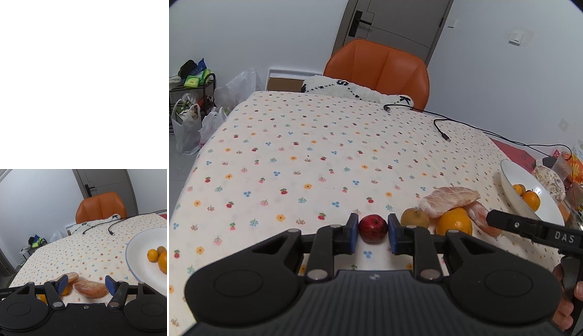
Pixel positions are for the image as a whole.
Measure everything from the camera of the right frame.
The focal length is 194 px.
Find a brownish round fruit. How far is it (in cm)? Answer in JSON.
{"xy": [414, 218], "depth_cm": 17.1}
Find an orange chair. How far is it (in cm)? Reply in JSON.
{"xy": [378, 70], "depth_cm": 80.8}
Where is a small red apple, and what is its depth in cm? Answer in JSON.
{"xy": [373, 228], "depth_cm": 14.3}
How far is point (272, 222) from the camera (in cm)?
14.3
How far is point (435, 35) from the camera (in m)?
1.385
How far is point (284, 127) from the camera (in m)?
0.260
